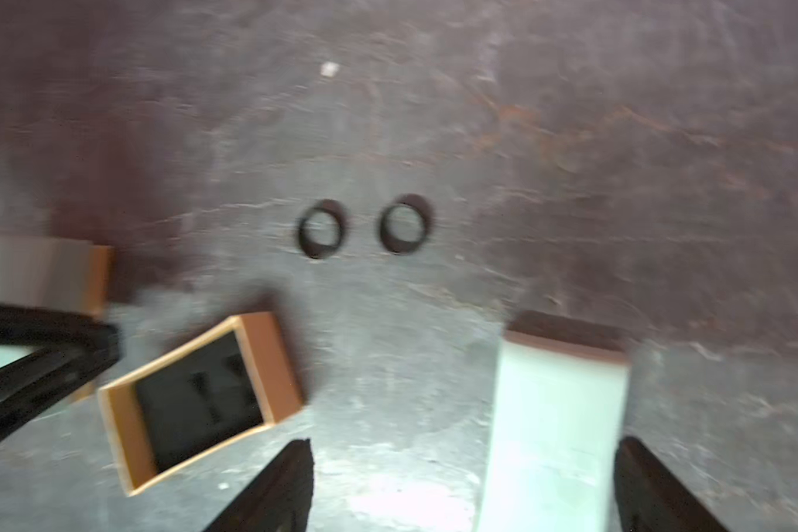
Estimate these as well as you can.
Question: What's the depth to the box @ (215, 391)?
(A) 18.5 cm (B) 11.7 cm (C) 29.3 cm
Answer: (A) 18.5 cm

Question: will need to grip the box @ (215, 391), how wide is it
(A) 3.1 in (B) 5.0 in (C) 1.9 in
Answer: (C) 1.9 in

